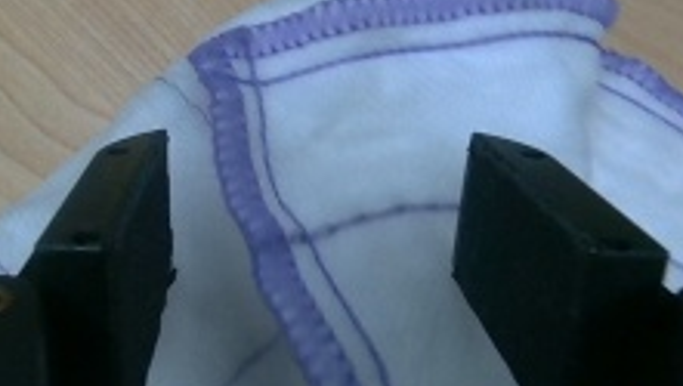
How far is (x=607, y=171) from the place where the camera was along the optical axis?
15.5 cm

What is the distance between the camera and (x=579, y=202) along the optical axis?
82 mm

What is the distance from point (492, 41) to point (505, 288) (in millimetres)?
64

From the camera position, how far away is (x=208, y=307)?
0.097 metres

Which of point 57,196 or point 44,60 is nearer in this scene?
point 57,196

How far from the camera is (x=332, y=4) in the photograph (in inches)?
5.30

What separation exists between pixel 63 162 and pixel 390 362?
79 mm

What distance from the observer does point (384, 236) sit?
0.107 m

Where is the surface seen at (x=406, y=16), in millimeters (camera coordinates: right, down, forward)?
(13, -36, 137)

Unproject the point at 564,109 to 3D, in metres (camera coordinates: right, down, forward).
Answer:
(0.041, -0.016, 0.133)

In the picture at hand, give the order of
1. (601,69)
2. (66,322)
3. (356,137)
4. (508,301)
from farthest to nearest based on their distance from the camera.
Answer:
(601,69)
(356,137)
(508,301)
(66,322)

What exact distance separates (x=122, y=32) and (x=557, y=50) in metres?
0.096

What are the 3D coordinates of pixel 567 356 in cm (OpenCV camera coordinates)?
(2.4, 1.7, 7.7)

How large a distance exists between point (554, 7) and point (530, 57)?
17mm

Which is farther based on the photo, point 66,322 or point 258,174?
point 258,174

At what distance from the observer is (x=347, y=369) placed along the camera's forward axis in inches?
3.75

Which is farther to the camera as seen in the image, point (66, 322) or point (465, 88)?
point (465, 88)

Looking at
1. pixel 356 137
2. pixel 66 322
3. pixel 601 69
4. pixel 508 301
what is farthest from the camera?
pixel 601 69

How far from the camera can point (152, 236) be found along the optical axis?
83 mm

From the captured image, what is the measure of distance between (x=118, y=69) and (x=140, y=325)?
89 millimetres

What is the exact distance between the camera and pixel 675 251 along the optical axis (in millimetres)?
147

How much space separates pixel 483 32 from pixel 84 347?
100mm

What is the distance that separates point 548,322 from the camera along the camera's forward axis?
0.080 m
